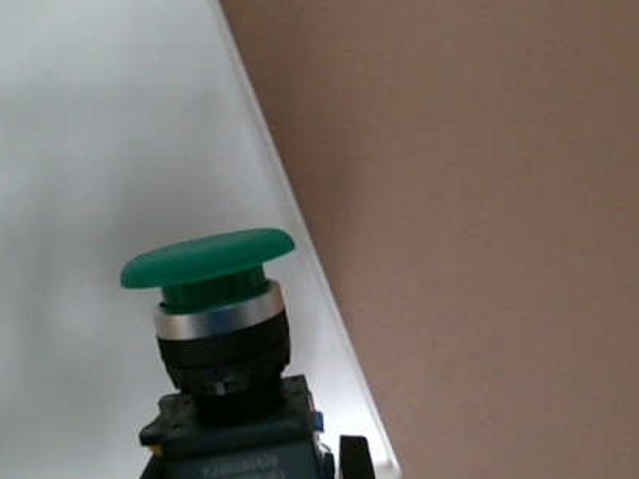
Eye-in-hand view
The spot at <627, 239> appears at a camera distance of 31.6cm.
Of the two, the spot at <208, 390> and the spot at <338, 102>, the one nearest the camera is the spot at <208, 390>.
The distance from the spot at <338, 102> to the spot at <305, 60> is 2.8cm.
